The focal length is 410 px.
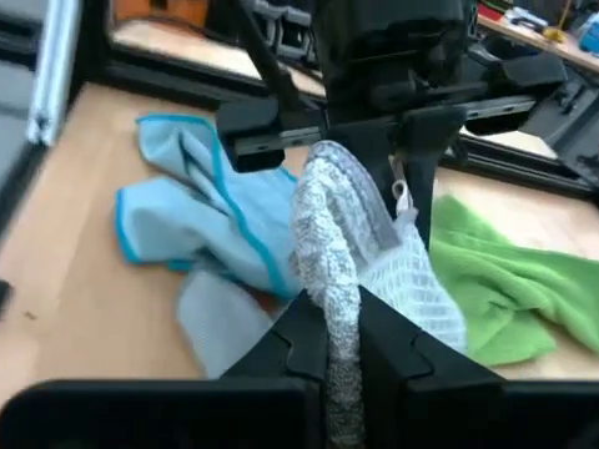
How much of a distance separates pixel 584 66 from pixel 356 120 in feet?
8.431

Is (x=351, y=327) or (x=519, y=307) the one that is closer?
(x=351, y=327)

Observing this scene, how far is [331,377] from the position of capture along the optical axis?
0.078 meters

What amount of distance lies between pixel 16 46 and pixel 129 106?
0.116 metres

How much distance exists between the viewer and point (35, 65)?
0.385 metres

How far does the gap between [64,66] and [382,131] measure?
289 mm

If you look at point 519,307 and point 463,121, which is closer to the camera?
point 463,121

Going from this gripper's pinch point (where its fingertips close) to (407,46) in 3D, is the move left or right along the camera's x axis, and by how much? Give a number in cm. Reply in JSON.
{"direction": "right", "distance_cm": 4.5}

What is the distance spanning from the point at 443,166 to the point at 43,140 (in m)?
0.457

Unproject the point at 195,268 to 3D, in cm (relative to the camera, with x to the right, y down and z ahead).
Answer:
(-7.0, 3.0, 26.9)

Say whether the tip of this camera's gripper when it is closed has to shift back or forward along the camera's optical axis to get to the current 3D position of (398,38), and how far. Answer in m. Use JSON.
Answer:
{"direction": "forward", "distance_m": 0.082}

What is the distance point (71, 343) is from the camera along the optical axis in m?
0.229

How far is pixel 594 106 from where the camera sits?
8.844 ft

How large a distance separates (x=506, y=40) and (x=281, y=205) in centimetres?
222.4

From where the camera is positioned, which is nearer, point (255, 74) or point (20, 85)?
point (20, 85)

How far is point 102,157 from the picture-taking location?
1.117 ft

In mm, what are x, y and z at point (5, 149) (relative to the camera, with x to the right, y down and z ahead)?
(-232, -60, 312)

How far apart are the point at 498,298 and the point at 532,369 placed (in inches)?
2.59

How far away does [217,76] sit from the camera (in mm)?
463

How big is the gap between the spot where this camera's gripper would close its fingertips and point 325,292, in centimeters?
2.3

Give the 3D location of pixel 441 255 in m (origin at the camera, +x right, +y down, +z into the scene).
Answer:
(0.114, 0.025, 0.330)

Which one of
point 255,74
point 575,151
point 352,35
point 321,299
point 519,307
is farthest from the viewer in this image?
point 575,151

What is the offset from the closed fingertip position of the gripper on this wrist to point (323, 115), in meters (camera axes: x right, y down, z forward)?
(0.005, -0.079, 0.112)

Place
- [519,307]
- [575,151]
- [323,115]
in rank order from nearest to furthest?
[323,115] < [519,307] < [575,151]

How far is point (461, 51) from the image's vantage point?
0.691ft

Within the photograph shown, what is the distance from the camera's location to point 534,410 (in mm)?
36

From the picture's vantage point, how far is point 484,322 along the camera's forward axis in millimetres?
332
